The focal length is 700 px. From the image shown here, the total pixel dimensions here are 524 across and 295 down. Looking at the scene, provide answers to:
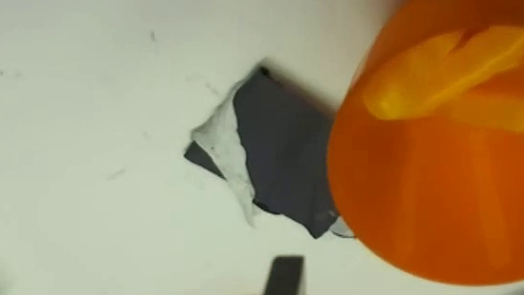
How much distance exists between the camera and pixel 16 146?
284mm

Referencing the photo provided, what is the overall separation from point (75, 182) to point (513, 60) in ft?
0.61

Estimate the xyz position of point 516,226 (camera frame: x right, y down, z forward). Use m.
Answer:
(0.066, 0.021, 0.174)

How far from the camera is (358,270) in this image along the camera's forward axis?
0.955 ft

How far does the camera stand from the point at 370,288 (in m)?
0.30

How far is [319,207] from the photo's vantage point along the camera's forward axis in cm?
27.0

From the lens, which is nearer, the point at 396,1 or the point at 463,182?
the point at 463,182

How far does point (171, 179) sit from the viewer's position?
0.919 feet

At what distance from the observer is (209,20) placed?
24.3 centimetres

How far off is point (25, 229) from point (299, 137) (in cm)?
12.9

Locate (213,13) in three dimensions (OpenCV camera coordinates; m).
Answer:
(-0.016, -0.044, 0.241)

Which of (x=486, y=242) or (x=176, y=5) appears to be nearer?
(x=486, y=242)

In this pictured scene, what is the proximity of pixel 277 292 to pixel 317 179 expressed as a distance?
12.8 cm

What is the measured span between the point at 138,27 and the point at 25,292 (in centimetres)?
14.6

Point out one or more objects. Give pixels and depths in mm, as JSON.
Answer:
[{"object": "cup", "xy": [485, 199], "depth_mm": 177}]

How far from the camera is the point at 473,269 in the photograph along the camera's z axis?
175 mm

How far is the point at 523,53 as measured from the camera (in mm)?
160

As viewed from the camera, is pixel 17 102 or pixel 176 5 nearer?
pixel 176 5
